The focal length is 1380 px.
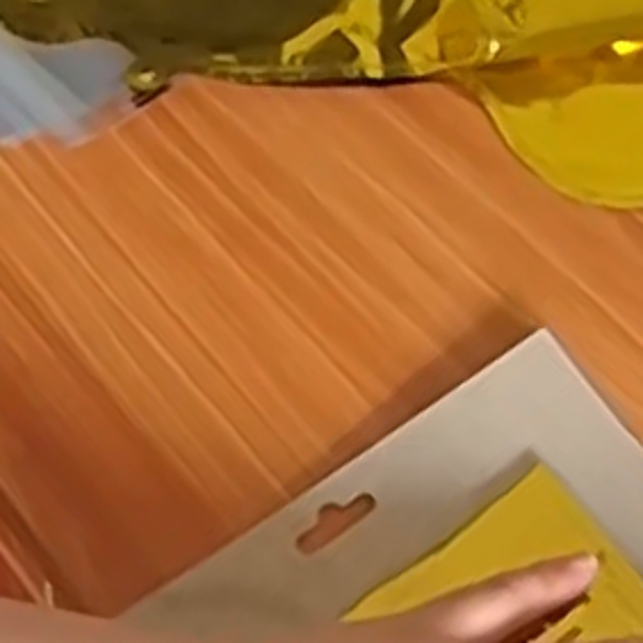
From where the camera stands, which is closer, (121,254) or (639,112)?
(121,254)

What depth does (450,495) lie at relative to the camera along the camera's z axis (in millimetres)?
422

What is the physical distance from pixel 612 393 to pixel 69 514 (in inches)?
6.87

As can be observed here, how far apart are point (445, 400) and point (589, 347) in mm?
57

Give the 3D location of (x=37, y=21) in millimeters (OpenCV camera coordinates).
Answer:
(-108, -114, 513)

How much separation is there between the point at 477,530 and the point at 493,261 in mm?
101

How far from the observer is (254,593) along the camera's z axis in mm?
396

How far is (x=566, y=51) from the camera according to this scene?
535mm

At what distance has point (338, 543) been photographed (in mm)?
409

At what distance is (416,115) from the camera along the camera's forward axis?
51.1 cm

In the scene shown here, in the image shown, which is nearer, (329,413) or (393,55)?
(329,413)

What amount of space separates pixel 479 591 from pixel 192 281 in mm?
143

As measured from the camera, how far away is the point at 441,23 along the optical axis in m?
0.55

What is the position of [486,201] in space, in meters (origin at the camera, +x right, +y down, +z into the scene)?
(0.059, -0.043, 0.491)

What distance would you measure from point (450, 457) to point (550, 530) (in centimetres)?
3.6

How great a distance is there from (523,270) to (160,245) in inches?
4.88

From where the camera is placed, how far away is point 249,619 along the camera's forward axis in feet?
1.28

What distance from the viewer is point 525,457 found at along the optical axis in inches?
17.00

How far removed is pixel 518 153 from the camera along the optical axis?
1.658 feet

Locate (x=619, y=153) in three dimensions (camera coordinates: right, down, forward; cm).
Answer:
(10.8, -6.1, 50.4)
